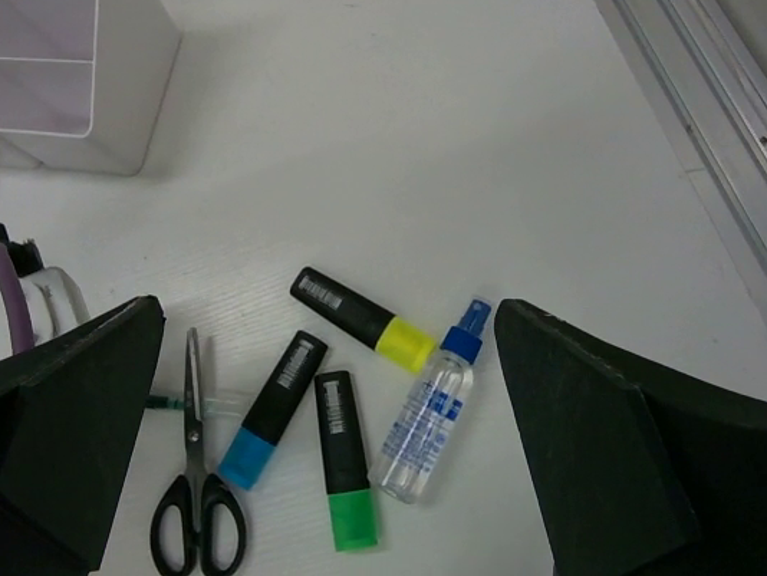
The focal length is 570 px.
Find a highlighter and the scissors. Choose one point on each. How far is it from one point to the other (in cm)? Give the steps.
Highlighter: pixel (382, 331), depth: about 35.7 cm
Scissors: pixel (197, 491), depth: about 36.0 cm
Gap in the image plane: about 15.7 cm
Depth gap = 36.0 - 35.7 = 0.3 cm
Distance = sqrt(gap in the image plane^2 + depth gap^2) = sqrt(15.7^2 + 0.3^2) = 15.7 cm
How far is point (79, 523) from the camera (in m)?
0.104
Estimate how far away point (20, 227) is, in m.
0.461
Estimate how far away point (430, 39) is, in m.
0.438
